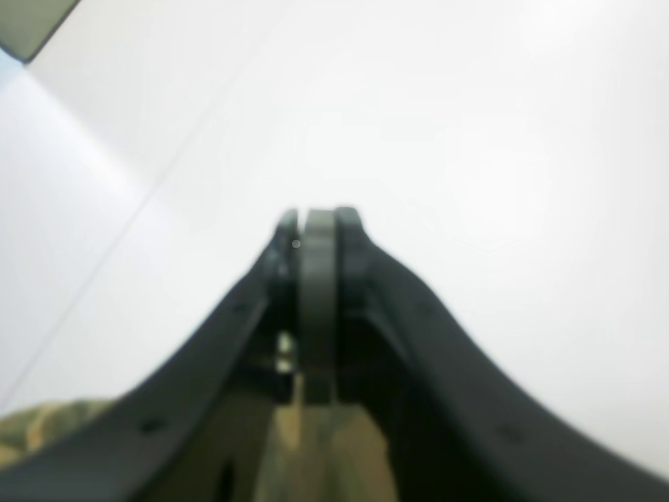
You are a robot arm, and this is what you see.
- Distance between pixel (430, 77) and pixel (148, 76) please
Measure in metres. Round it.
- about 0.25 m
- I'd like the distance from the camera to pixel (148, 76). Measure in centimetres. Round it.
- about 40 cm
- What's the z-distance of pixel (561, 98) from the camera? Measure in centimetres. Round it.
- about 27 cm
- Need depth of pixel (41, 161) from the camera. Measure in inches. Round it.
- about 16 in
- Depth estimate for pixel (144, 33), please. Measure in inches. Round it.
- about 17 in
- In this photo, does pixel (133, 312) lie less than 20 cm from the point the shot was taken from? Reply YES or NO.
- NO
